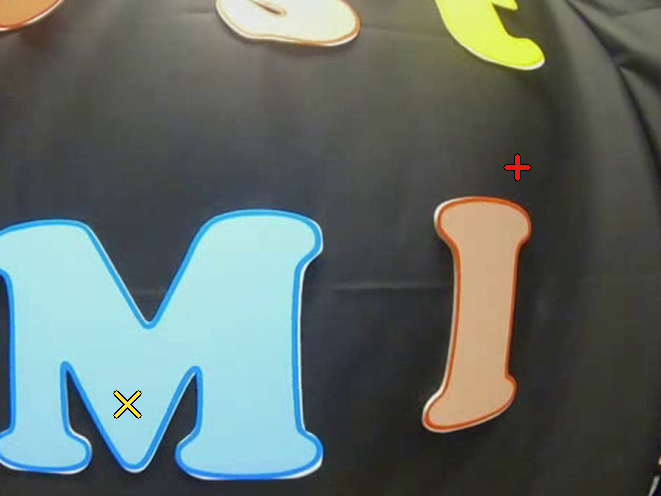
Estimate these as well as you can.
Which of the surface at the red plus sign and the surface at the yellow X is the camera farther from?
The surface at the red plus sign.

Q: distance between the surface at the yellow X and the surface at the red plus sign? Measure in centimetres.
Roughly 54.6 cm.

